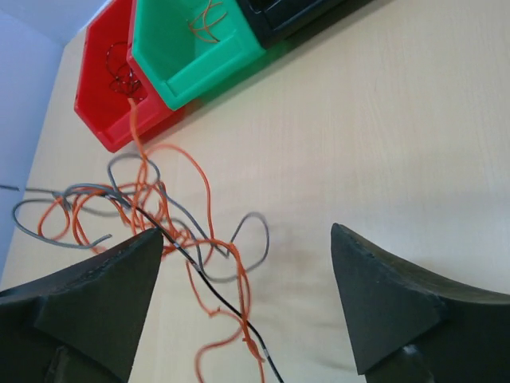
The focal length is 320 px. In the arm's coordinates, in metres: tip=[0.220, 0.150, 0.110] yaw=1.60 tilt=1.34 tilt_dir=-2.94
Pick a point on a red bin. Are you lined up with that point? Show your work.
Red bin: pixel (100, 108)
Spot straight below the gripper: (328, 262)
Error right in the picture ≈ -0.264 m
Error up in the picture ≈ 0.220 m
Picture right, in the arm's axes = (cos(yaw), sin(yaw)) = (cos(1.60), sin(1.60)) = (-0.029, 1.000)
Picture up, in the arm's axes = (-sin(yaw), cos(yaw)) = (-1.000, -0.029)
Move = error right × picture right + error up × picture up = -0.264 × (-0.029, 1.000) + 0.220 × (-1.000, -0.029) = (-0.212, -0.270) m
Goal = tip + move = (0.220, 0.150) + (-0.212, -0.270) = (0.008, -0.120) m
Length of the move = √((-0.212)² + (-0.270)²) = 0.343 m
Lined up (within 0.02 m)? 0.343 ≥ 0.02, so no
